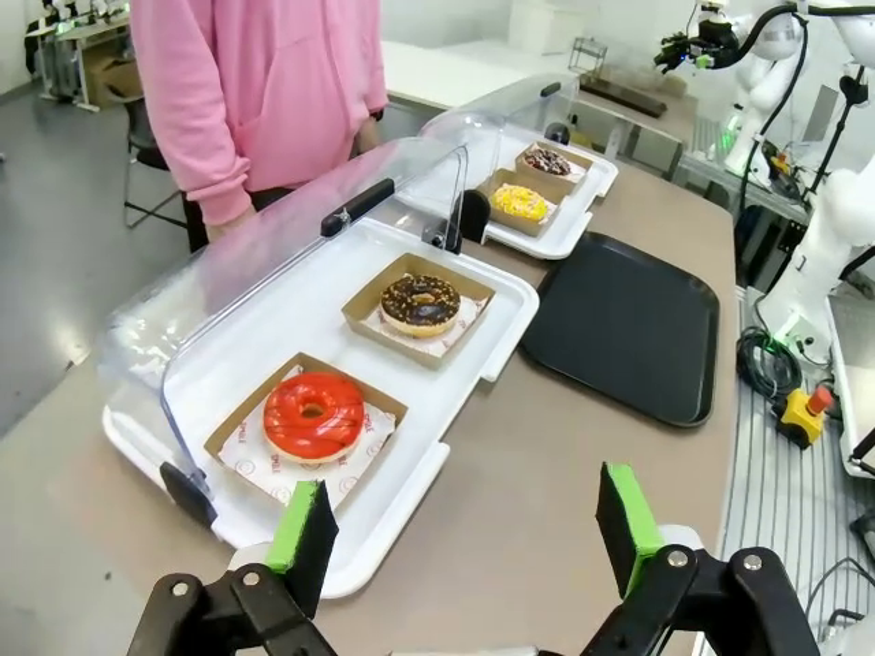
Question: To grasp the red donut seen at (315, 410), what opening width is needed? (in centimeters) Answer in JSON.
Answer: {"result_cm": 8.9}

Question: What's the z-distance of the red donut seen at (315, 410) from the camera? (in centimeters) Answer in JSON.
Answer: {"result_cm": 44.4}

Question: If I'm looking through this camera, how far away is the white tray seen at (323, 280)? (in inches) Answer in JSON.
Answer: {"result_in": 23.9}

